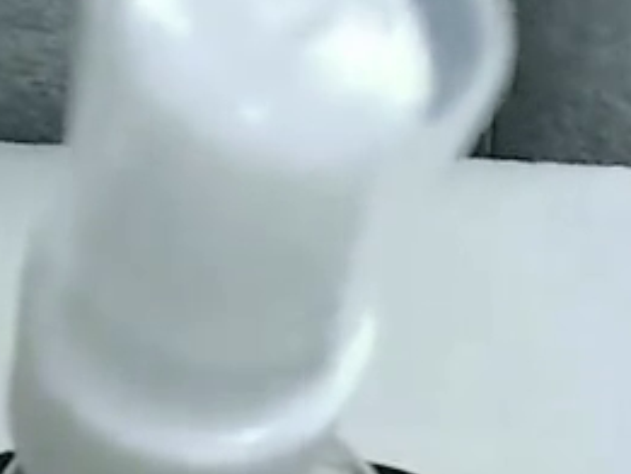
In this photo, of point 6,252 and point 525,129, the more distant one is point 525,129.
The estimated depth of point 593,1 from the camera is 30 cm.
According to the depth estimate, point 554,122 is 33 cm from the camera.
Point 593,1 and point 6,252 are 17 cm apart.
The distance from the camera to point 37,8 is 31 cm.
